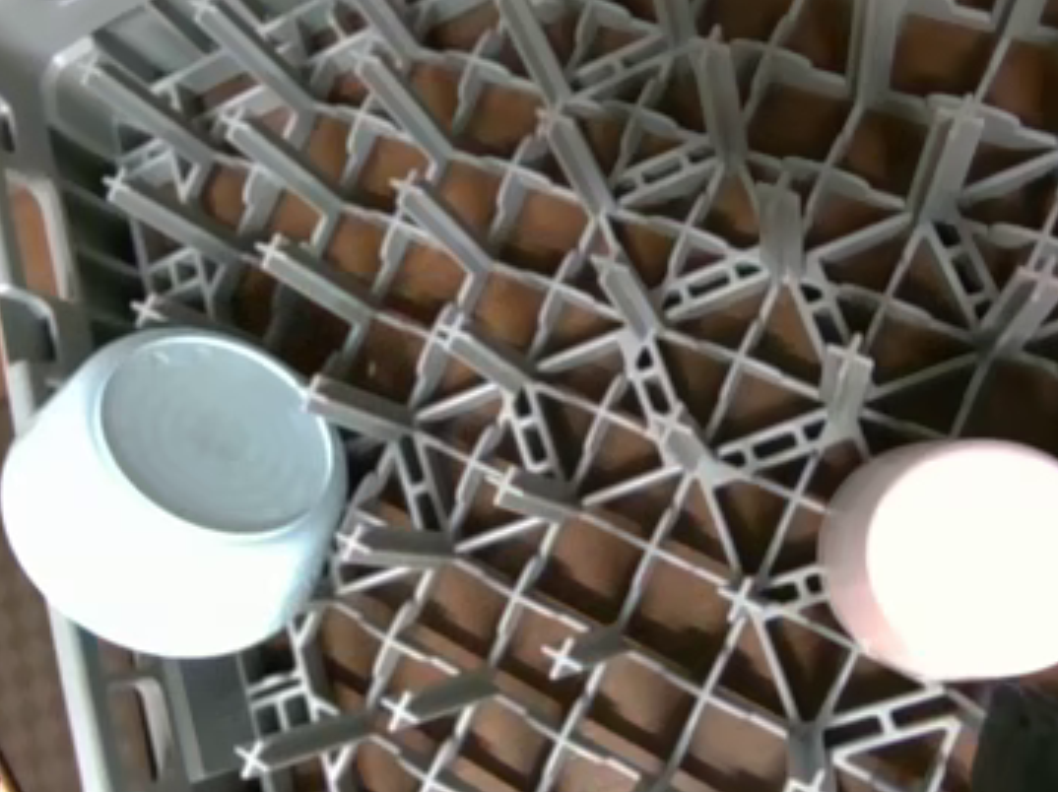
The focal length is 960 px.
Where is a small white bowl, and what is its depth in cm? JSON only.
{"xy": [175, 480], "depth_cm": 29.9}
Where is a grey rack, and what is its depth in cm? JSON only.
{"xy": [698, 193], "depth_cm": 37.3}
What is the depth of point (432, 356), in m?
0.39
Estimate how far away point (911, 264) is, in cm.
34.3
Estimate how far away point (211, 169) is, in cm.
44.4
